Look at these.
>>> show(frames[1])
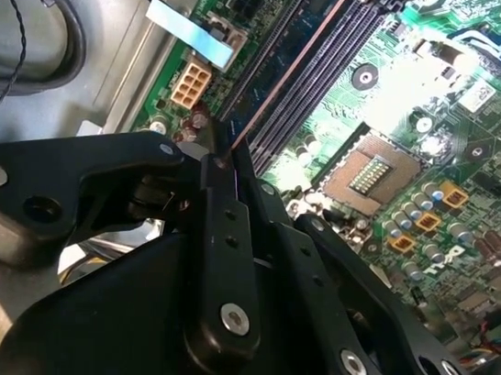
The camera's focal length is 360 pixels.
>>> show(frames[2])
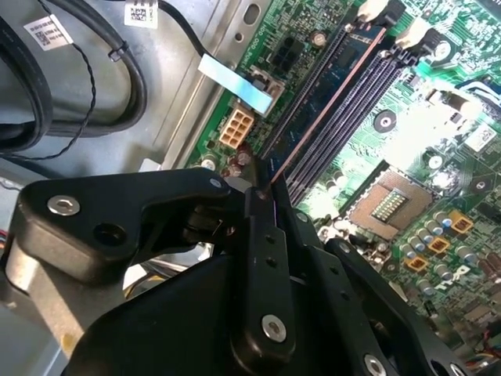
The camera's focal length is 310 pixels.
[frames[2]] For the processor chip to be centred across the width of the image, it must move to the left.
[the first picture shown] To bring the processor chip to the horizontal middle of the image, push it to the left.
